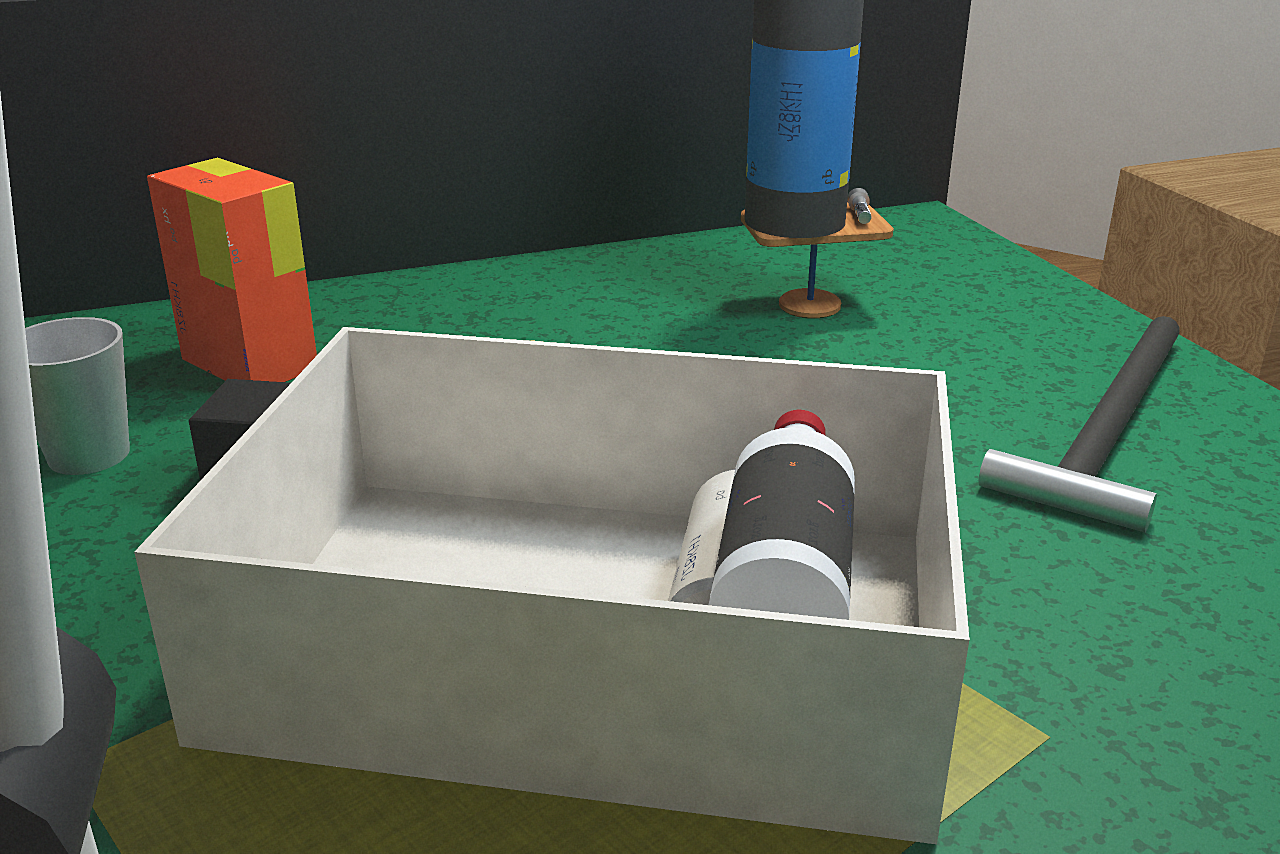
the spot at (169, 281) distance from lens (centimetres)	100.9
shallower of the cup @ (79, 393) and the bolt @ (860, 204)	cup
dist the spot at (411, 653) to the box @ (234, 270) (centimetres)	46.2
